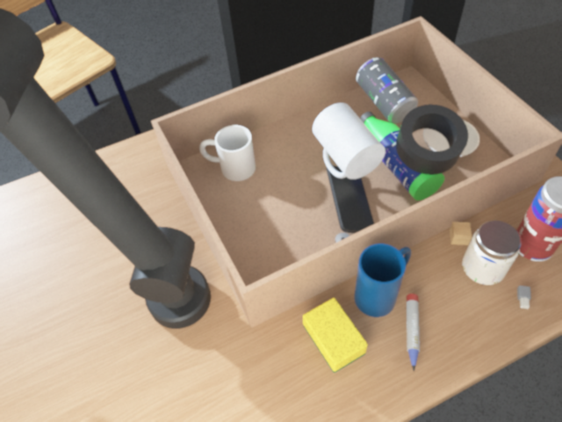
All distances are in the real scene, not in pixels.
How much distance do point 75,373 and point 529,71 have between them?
247.7 centimetres

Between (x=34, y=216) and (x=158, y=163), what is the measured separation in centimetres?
25.3

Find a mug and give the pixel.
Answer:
(382, 270)

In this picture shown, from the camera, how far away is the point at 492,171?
0.825 metres

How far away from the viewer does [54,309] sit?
861mm

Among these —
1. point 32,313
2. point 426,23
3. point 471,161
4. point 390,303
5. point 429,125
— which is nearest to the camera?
point 390,303

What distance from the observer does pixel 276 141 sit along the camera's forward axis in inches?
41.41

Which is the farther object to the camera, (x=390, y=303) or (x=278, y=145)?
(x=278, y=145)

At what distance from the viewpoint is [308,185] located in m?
0.980

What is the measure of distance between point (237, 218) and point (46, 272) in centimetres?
34.9

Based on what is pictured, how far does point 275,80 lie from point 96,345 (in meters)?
0.578

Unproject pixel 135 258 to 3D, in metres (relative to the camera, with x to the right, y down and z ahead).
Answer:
(-0.195, 0.064, 0.689)

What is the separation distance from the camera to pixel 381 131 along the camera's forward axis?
96.6 cm

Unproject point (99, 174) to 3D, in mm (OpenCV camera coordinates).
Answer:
(-207, -42, 584)

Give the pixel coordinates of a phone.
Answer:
(350, 202)

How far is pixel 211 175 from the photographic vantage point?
1.008m

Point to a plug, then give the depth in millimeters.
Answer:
[523, 296], 812 millimeters

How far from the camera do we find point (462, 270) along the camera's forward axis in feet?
2.819

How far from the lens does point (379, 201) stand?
948 mm

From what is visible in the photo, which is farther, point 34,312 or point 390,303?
point 34,312
